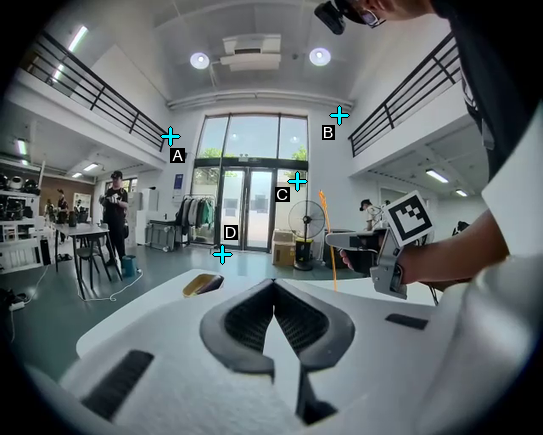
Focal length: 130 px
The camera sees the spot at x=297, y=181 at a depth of 12.4 feet.
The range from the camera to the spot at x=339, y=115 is 11.4 feet.
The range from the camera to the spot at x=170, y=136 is 11.1 feet.
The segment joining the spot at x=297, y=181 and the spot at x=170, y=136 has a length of 15.6 feet.
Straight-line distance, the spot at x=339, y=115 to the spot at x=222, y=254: 19.2 feet.
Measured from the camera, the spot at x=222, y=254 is 10.6 feet away.
